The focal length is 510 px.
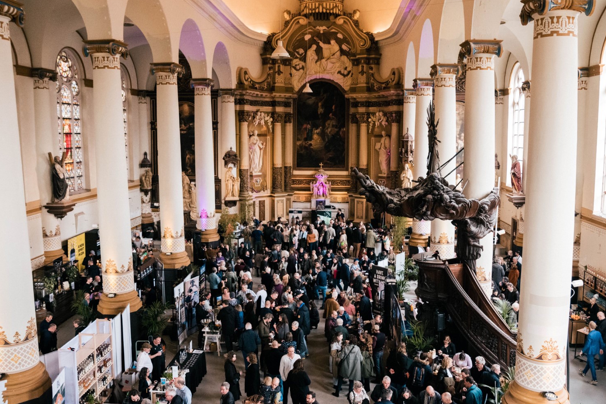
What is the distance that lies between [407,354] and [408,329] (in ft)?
5.07

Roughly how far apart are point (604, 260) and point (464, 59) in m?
6.29

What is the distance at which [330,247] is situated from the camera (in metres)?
17.8

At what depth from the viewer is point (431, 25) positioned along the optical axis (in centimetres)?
1394

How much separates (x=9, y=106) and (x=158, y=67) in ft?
22.2

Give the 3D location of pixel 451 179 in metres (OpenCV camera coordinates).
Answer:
(4.36, -0.66, 14.93)

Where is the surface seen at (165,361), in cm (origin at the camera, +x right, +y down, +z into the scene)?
(-278, 323, 1060)

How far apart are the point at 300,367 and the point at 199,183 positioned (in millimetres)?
11065

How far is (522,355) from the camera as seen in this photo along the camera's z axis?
6.97 m

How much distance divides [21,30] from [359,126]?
46.5ft

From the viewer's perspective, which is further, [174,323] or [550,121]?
[174,323]

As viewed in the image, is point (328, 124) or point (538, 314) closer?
point (538, 314)

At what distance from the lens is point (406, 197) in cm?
1011

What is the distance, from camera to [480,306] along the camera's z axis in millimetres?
10199

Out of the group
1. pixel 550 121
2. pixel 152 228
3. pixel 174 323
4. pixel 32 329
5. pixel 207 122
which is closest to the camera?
pixel 550 121

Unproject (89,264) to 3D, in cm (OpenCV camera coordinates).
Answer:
(-611, 177, 1493)

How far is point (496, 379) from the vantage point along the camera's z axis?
7645 mm

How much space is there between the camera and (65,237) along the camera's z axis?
16780 mm

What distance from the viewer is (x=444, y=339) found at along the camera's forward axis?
30.3 feet

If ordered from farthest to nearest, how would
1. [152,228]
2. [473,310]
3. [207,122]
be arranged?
[152,228], [207,122], [473,310]

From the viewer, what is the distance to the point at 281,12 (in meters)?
23.7

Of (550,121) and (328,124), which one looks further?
(328,124)

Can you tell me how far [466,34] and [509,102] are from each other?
11245 mm
